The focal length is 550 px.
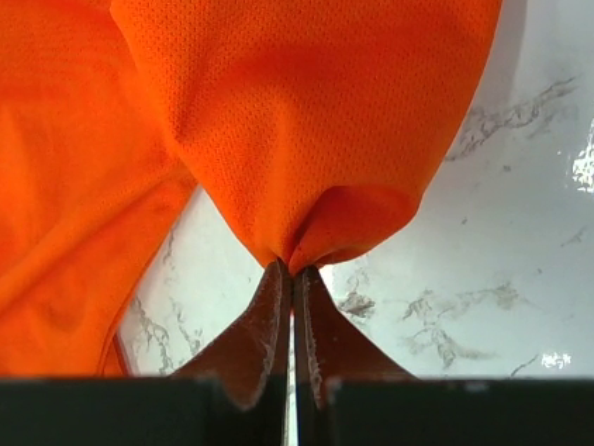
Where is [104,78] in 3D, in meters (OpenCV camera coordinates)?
(-0.068, -0.052, 0.194)

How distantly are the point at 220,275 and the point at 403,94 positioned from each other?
108mm

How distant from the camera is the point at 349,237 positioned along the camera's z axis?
144 millimetres

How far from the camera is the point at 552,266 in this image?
0.540ft

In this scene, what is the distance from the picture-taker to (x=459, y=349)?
18.6 cm

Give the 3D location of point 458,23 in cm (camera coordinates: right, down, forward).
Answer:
(4.2, -5.2, 14.1)

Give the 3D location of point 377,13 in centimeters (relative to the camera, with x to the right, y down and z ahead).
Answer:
(2.1, -5.4, 14.0)

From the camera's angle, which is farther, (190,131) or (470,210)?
(470,210)

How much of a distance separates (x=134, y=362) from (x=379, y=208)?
157mm

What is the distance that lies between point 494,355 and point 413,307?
0.030 meters

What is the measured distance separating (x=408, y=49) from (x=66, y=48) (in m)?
0.121

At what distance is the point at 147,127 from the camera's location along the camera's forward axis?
19.8 centimetres

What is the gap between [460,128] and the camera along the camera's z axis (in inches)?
6.34

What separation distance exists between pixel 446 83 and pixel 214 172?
0.215 ft

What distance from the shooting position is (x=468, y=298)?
0.585 ft

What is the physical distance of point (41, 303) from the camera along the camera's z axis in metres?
0.247

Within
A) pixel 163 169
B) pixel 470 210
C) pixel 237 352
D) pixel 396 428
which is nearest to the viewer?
pixel 396 428

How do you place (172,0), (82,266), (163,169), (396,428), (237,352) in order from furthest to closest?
(82,266), (163,169), (172,0), (237,352), (396,428)

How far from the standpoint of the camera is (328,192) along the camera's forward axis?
0.141 meters

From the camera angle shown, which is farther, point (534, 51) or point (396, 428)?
point (534, 51)

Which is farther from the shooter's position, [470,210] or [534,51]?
[470,210]

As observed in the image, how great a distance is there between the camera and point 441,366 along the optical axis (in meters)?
0.191

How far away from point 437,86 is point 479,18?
0.069 ft
